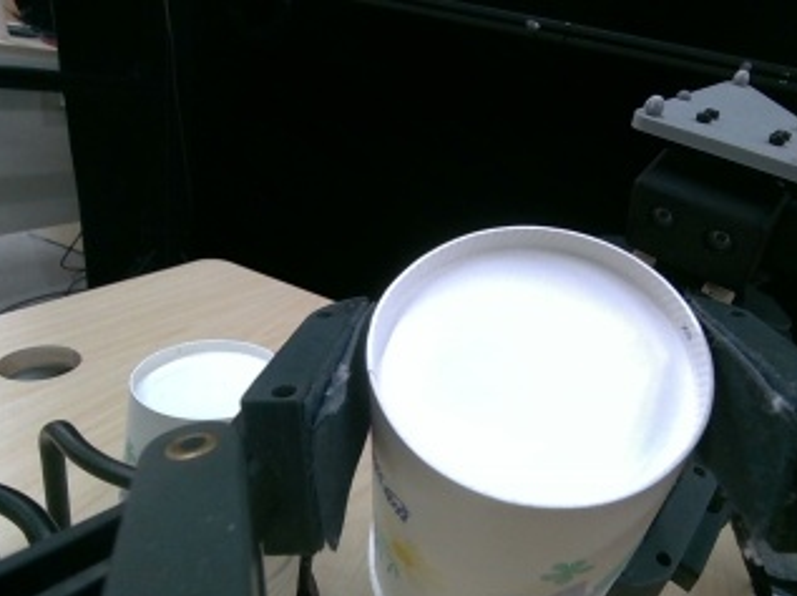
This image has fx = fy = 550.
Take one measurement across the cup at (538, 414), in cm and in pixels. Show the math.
Actual size ≈ 4.6 cm
Opposite edges: (373, 414), (707, 414)
Apparent size = 707 - 373 = 334 px
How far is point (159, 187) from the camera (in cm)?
141.0
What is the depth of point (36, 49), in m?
1.145
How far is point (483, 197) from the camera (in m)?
1.201
